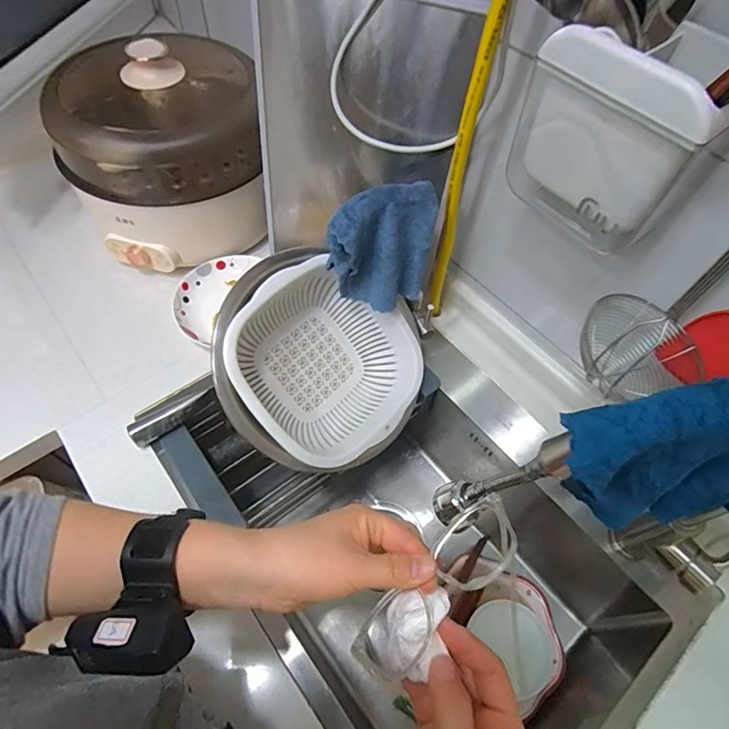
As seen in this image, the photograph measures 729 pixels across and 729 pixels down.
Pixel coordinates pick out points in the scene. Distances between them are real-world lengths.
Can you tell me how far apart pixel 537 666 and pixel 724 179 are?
598 mm

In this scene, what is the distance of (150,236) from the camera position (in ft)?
2.35

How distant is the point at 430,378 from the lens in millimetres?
683

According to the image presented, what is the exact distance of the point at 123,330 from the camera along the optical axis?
0.72 metres

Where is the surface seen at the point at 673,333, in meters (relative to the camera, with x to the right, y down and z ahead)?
(0.313, -0.032, 0.468)

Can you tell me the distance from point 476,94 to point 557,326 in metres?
0.38

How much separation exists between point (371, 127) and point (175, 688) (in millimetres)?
603

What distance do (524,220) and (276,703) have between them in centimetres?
63.3

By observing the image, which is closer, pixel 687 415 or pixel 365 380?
pixel 687 415

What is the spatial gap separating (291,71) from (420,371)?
0.41 meters

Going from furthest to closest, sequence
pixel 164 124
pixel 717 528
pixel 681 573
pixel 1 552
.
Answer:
pixel 164 124 > pixel 717 528 > pixel 681 573 > pixel 1 552

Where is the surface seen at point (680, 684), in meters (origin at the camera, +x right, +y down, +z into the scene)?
(0.353, 0.358, 0.517)

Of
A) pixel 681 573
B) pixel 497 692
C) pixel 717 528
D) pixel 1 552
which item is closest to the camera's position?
pixel 497 692

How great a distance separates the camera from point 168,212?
2.207 ft

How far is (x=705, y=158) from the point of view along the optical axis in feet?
1.28

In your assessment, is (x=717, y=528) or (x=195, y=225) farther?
(x=195, y=225)

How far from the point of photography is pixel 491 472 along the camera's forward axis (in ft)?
2.51

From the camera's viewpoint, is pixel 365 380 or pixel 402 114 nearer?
pixel 402 114

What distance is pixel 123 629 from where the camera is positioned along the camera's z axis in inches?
10.59

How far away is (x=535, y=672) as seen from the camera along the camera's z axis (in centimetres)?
60.2

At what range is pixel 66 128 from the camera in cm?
61.9

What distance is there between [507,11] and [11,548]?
0.55 metres

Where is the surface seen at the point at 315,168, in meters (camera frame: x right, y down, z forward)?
(-0.086, -0.342, 0.807)
